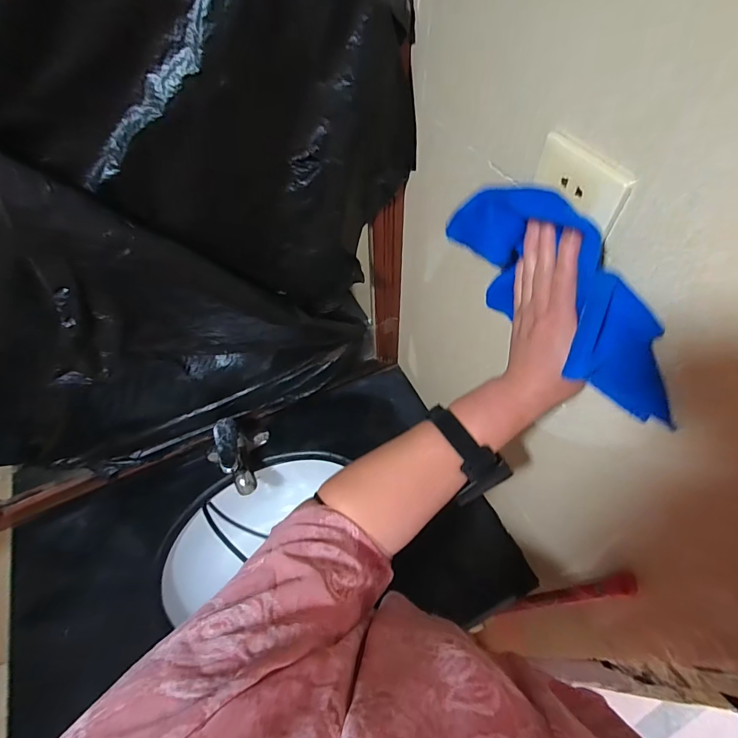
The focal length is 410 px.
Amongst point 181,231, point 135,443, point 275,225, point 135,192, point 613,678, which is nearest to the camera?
point 135,192

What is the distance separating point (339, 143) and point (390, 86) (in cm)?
8.3

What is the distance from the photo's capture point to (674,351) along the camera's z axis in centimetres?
31.0

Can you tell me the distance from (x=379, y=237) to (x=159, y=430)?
535mm

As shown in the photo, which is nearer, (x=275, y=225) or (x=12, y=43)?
(x=12, y=43)

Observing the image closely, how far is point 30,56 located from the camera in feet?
1.13

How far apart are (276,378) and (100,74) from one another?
1.699ft

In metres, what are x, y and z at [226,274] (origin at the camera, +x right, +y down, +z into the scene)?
(-0.191, -0.127, 0.546)

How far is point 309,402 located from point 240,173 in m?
0.53

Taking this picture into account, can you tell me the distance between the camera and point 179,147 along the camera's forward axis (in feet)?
1.42

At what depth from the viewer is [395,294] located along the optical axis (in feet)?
2.52

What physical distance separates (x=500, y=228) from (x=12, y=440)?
698 mm

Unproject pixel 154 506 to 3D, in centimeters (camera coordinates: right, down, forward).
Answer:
(-44.3, 28.4, 84.1)

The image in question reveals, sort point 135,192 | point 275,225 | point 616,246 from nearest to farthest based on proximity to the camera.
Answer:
point 616,246 < point 135,192 < point 275,225

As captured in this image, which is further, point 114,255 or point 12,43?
point 114,255

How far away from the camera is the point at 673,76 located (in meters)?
0.24

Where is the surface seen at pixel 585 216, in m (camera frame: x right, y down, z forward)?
(0.171, -0.121, 0.323)

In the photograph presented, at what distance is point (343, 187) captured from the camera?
0.54 metres

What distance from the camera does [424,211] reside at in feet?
1.99

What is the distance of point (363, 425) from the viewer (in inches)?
35.37

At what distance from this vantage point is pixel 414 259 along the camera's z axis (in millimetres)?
707

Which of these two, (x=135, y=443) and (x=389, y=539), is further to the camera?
(x=135, y=443)
